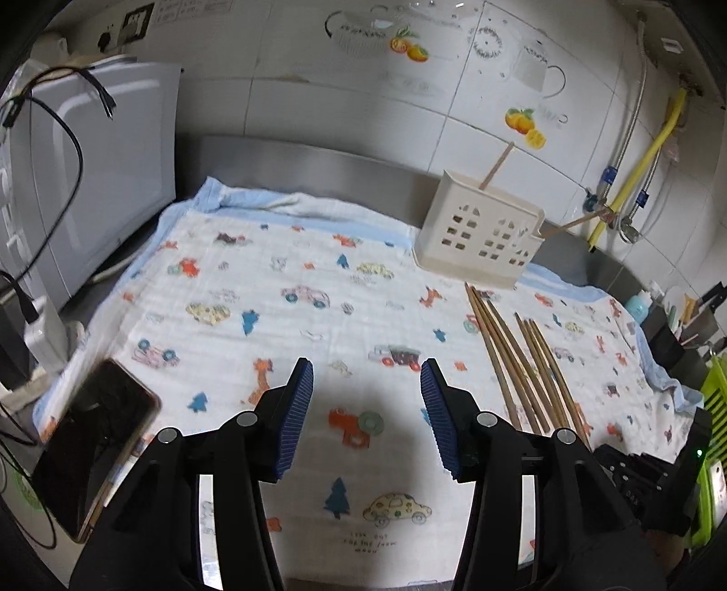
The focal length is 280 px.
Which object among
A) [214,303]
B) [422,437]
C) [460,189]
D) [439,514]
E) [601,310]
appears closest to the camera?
[439,514]

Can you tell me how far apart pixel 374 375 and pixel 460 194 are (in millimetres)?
244

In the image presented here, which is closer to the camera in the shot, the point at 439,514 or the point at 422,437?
the point at 439,514

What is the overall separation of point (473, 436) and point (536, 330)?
364 mm

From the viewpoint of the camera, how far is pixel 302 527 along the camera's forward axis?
133 millimetres

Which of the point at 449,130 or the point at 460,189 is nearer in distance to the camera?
the point at 460,189

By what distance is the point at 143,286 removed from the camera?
0.237 metres

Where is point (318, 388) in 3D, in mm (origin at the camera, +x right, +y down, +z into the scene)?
(-40, 78, 223)

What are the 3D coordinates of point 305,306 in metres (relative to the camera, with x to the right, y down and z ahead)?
(-0.065, 0.012, 0.289)

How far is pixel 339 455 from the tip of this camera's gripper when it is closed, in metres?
0.101

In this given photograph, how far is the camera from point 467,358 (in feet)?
0.957

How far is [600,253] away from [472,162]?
0.425 meters

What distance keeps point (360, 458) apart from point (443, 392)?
0.132m

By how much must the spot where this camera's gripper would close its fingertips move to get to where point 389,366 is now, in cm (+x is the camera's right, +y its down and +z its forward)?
(2.2, 3.3, 12.8)

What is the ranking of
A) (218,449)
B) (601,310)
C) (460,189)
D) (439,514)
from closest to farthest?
(218,449) → (439,514) → (460,189) → (601,310)

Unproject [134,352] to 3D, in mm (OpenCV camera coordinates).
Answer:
(-209, 52, 184)

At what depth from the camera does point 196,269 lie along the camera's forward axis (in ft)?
0.932

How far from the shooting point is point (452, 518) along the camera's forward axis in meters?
0.156

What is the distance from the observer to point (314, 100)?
36.2 cm

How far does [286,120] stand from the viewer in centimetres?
38.2

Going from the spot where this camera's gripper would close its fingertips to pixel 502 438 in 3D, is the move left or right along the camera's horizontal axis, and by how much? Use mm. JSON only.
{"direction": "right", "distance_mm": 39}

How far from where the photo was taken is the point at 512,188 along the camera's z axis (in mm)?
457

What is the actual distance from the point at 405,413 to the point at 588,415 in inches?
10.55

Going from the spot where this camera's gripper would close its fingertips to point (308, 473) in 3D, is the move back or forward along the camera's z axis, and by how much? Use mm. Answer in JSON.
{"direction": "forward", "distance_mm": 35}

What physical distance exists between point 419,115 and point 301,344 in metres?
0.387

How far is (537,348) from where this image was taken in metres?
0.328

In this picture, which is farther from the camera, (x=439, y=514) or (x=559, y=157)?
(x=559, y=157)
